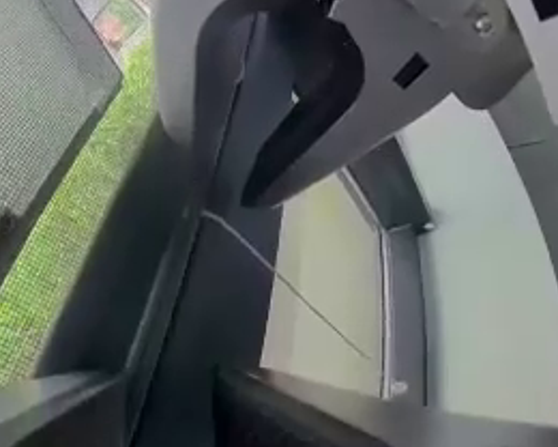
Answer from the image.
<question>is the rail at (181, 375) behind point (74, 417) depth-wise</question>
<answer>yes</answer>
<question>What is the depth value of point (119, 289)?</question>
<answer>It's roughly 10 cm from the lens.</answer>
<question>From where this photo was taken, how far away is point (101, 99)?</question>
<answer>Around 46 cm.</answer>
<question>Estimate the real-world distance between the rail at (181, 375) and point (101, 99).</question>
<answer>Roughly 50 cm in a straight line.</answer>
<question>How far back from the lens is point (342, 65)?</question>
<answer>I'd estimate 12 cm.</answer>
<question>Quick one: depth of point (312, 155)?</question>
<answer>13 cm, roughly.</answer>
